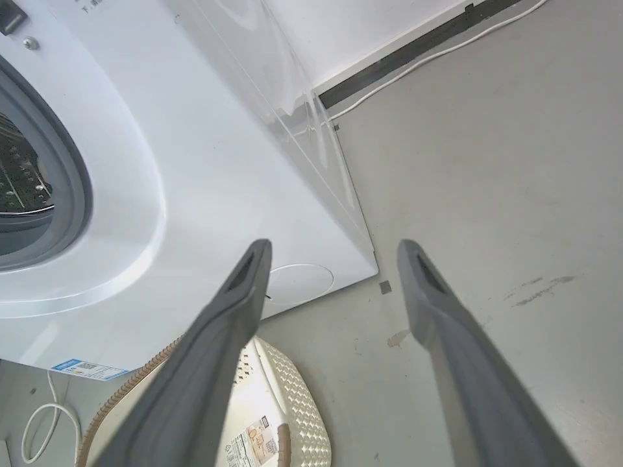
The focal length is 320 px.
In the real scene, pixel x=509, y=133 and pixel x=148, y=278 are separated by 59.9 cm, point to point.
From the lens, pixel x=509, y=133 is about 52.7 cm away.
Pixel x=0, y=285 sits 40.7 cm from the camera.
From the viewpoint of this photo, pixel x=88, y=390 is 71.6 cm away.
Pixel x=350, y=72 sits 77.4 cm from the camera.
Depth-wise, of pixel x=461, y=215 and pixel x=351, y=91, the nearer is pixel x=461, y=215.
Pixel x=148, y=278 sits 39.9 cm from the camera.
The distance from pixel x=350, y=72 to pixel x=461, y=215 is 48.3 cm.
